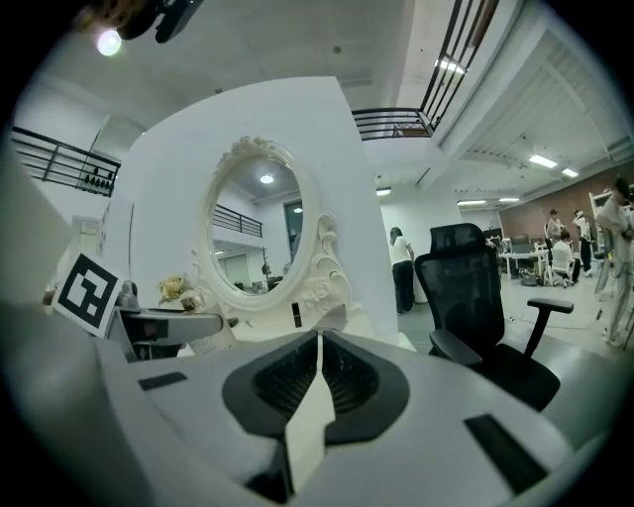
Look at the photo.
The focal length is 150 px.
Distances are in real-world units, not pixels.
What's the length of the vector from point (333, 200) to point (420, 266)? 57.1 centimeters
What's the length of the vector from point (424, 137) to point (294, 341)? 316.7 centimeters
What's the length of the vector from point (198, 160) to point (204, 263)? 51.8 centimeters
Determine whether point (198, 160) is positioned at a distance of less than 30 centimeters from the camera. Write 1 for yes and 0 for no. 0
